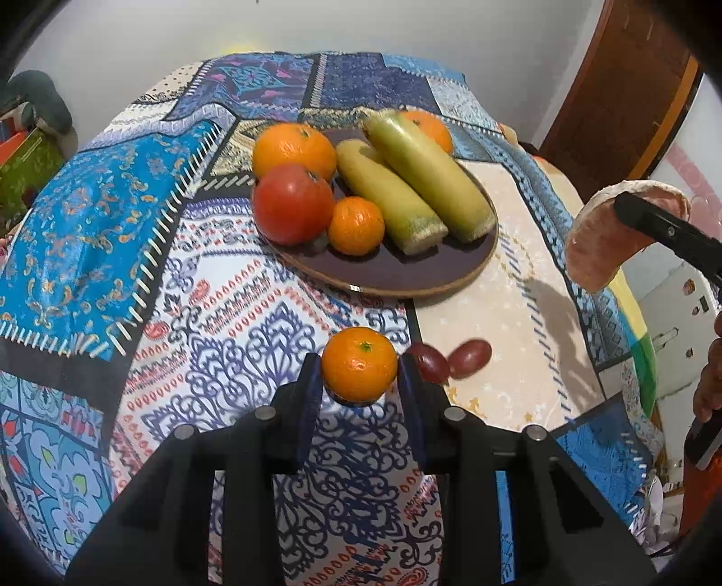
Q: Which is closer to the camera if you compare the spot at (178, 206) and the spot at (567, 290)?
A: The spot at (178, 206).
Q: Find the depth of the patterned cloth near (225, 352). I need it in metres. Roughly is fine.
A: 0.14 m.
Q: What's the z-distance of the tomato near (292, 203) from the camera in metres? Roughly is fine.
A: 0.14 m.
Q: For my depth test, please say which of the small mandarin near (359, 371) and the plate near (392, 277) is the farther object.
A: The plate.
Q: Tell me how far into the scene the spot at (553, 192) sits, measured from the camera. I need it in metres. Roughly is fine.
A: 0.29 m.
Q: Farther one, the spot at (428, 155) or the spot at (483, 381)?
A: The spot at (428, 155).
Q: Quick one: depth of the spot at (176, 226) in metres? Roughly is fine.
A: 0.17 m.
